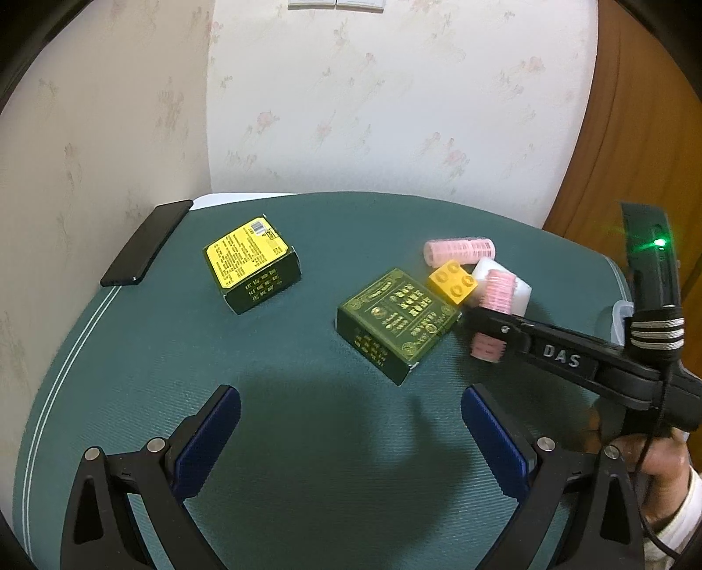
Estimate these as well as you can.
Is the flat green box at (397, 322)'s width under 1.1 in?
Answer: Nope
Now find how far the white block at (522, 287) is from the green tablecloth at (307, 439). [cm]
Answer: It comes to 21.6 cm.
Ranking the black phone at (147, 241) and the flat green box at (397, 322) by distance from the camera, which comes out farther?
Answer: the black phone
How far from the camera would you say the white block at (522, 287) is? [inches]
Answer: Approximately 8.5 in.
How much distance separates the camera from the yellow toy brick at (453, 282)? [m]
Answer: 0.200 m from the camera.
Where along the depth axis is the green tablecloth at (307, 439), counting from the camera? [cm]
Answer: The camera is 15.7 cm from the green tablecloth at (307, 439).
